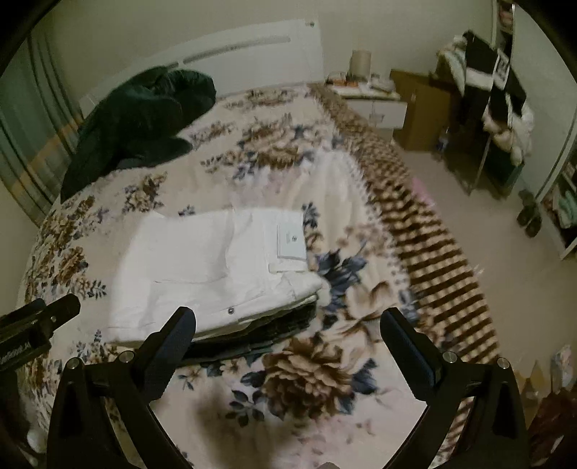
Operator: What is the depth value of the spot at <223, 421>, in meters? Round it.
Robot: 0.23 meters
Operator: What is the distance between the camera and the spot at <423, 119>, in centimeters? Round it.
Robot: 119 centimeters
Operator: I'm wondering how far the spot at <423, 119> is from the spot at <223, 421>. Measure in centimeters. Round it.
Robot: 183 centimeters
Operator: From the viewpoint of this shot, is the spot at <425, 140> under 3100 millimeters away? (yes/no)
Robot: Yes
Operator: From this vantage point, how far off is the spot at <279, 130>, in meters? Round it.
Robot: 0.66 meters
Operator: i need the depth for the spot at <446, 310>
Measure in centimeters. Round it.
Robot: 28 centimeters
